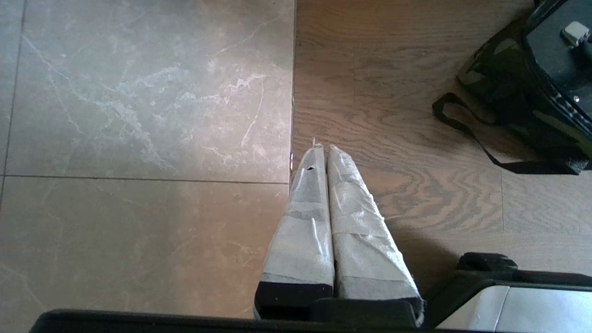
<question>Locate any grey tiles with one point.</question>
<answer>(139, 116)</answer>
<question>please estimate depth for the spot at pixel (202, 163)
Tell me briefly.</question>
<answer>627 mm, roughly.</answer>
